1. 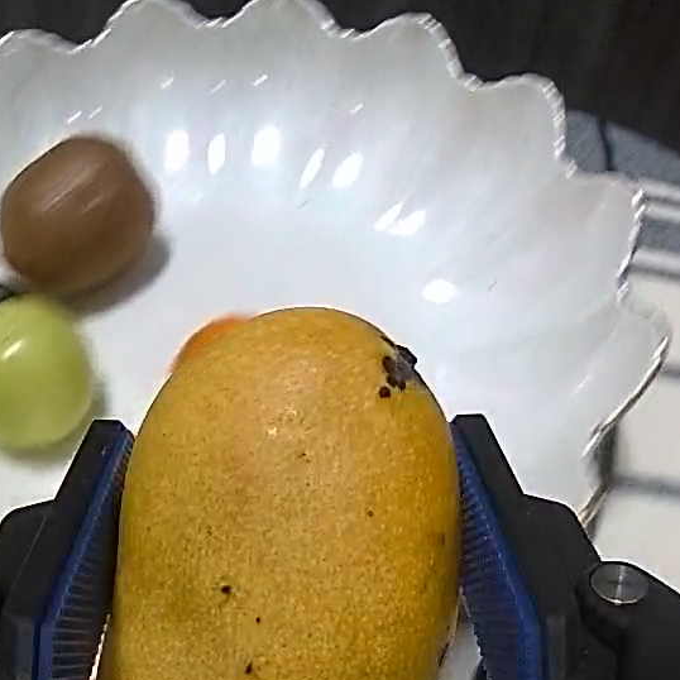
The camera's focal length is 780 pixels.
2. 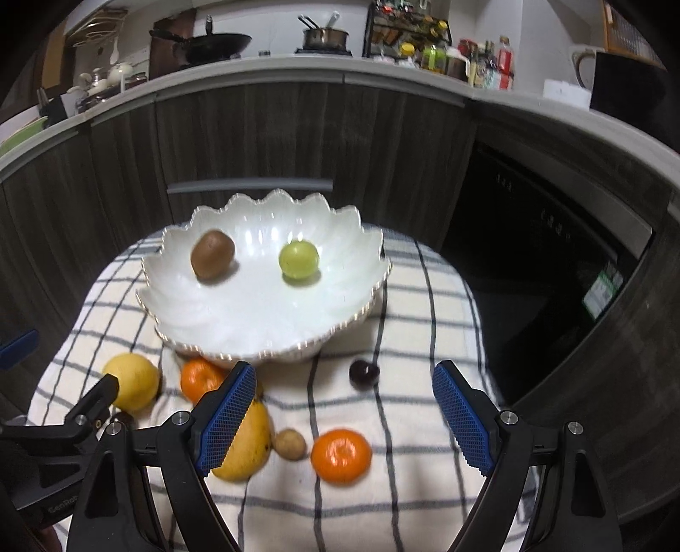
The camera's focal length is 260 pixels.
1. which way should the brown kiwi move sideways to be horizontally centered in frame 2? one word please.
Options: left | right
right
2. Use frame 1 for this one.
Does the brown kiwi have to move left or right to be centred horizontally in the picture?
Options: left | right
right
